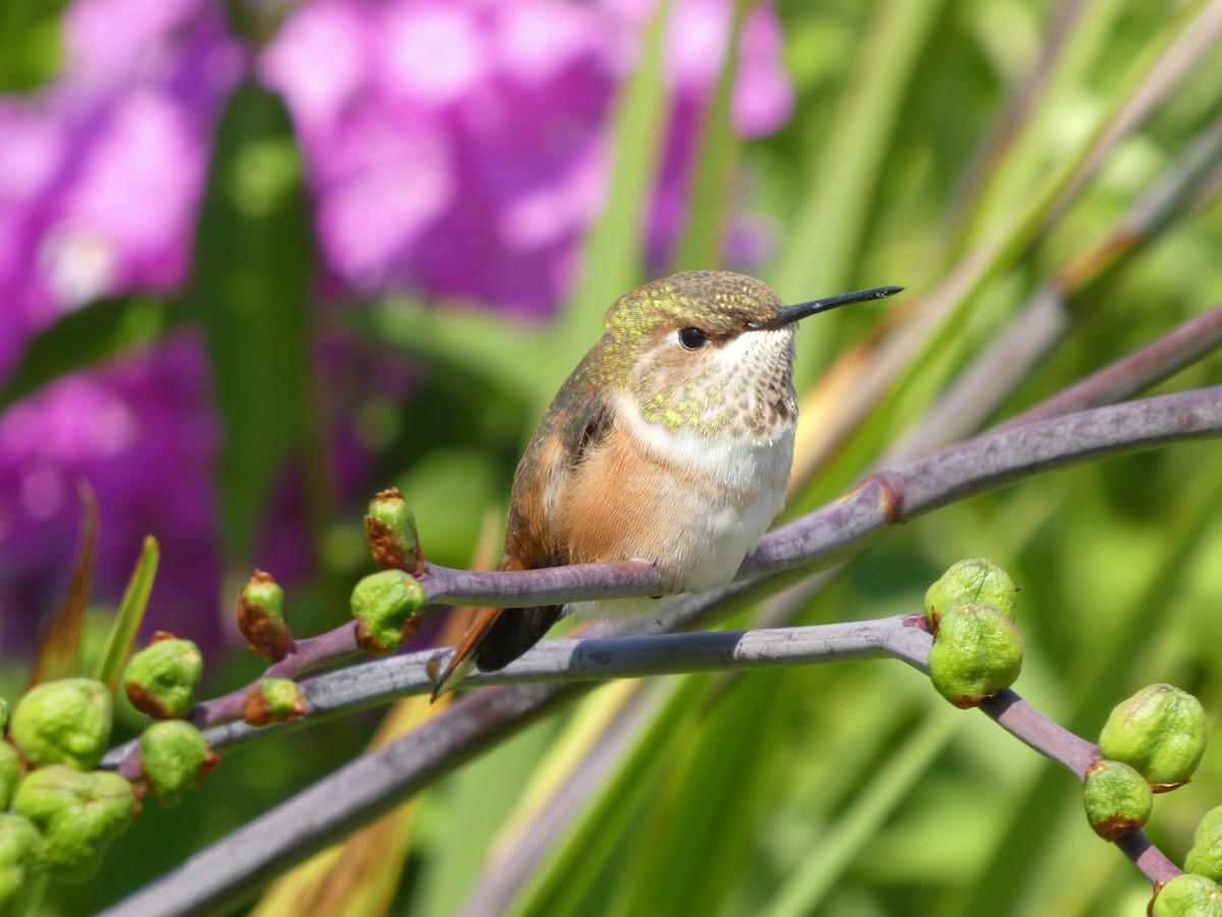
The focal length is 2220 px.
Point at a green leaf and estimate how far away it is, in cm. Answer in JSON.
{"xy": [257, 308], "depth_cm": 33.7}
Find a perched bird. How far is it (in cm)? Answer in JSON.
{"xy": [654, 451], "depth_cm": 23.6}
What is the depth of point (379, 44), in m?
0.374
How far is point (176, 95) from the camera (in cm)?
37.6
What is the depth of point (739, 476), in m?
0.229
